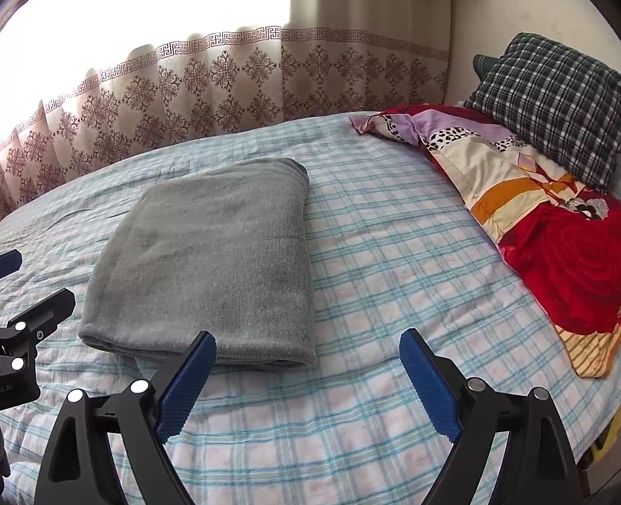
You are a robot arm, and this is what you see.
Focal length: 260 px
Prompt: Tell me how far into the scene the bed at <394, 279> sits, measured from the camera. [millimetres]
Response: 251mm.

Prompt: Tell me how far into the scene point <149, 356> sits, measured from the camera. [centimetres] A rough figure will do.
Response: 18cm.

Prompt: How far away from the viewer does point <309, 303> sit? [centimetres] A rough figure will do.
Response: 20cm.

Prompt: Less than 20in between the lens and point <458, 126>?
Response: Yes.

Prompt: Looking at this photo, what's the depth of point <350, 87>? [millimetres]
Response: 781mm.

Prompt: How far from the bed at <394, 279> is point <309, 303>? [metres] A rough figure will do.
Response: 0.10m.

